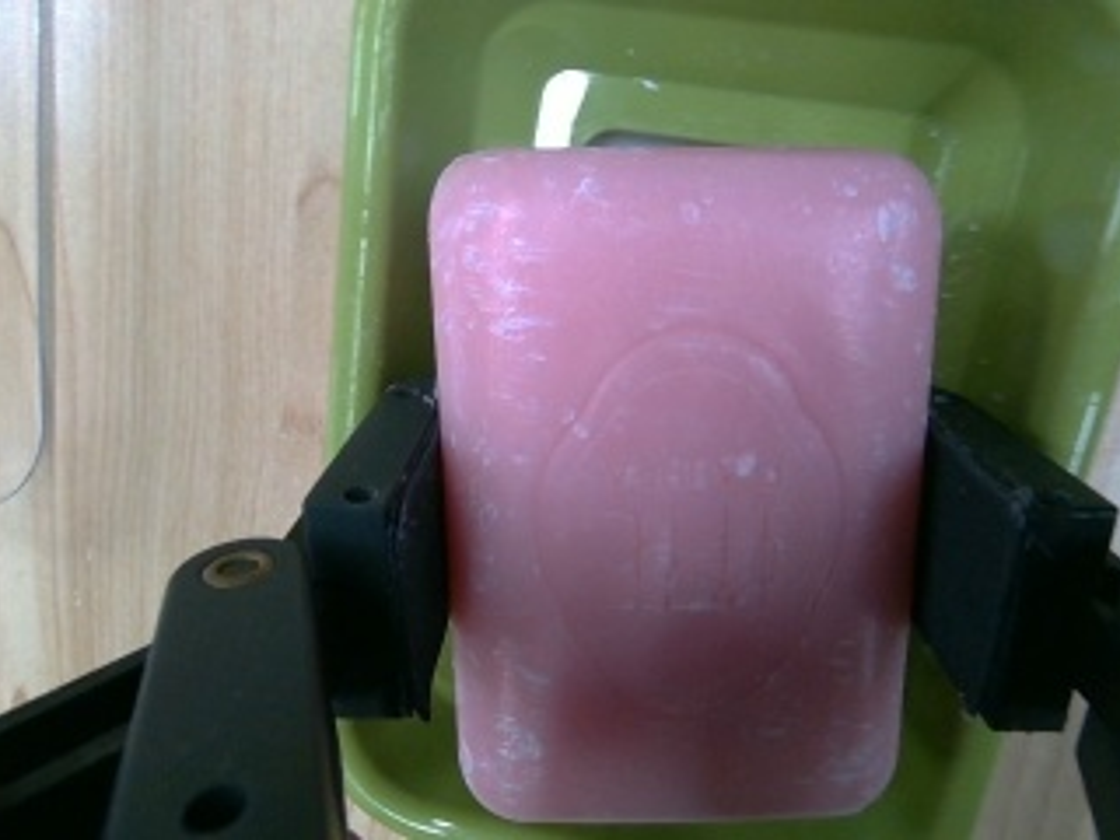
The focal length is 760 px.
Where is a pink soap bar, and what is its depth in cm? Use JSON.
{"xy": [687, 288], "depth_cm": 7.1}
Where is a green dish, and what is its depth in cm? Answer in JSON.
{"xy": [1027, 96], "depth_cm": 9.9}
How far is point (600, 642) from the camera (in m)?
0.08
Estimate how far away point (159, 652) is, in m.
0.06
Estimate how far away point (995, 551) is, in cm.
7.0
